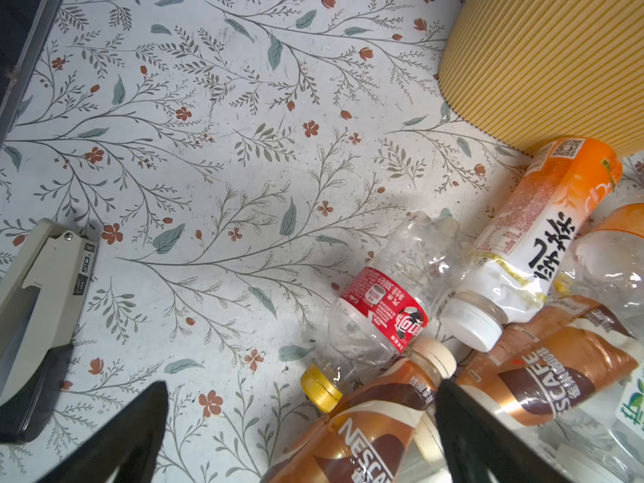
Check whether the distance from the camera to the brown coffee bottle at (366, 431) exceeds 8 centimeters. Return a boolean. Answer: true
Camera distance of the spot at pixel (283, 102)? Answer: Looking through the camera, the spot at pixel (283, 102) is about 27.6 centimeters away.
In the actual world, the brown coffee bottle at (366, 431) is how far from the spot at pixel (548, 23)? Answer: From the brown coffee bottle at (366, 431) to the spot at pixel (548, 23) it is 28.1 centimeters.
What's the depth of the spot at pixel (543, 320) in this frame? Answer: The spot at pixel (543, 320) has a depth from the camera of 21.7 centimeters.
